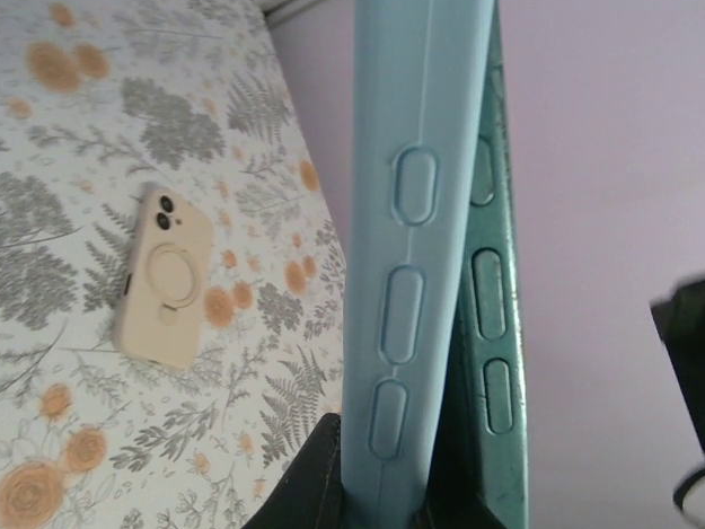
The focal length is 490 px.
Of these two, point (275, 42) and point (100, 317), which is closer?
point (100, 317)

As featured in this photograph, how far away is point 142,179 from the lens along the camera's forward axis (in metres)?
0.43

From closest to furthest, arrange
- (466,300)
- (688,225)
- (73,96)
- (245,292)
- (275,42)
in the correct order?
(466,300) < (73,96) < (245,292) < (688,225) < (275,42)

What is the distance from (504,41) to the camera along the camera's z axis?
0.65 m

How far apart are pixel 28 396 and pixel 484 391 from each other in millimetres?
337

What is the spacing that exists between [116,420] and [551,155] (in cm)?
59.8

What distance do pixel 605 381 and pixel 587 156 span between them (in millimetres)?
329

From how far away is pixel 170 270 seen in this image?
0.42 meters

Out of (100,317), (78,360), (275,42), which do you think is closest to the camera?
(78,360)

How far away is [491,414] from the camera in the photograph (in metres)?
0.06

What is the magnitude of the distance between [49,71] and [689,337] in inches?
17.78

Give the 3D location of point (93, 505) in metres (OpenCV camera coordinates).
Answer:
(-0.172, 0.160, 0.328)

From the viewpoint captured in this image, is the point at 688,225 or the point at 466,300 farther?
the point at 688,225

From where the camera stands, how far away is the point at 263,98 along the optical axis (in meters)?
0.65

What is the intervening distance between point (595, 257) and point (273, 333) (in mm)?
453

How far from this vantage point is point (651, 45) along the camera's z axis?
23.16 inches

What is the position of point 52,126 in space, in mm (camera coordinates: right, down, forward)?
(-225, -103, 369)

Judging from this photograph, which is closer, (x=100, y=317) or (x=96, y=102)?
(x=100, y=317)

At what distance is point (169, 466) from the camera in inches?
15.20

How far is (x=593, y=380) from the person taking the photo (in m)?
0.71

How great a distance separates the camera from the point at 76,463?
12.78 inches

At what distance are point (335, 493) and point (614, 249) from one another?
2.290 ft

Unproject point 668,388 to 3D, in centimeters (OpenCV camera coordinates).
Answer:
(44.9, 17.6, 67.6)
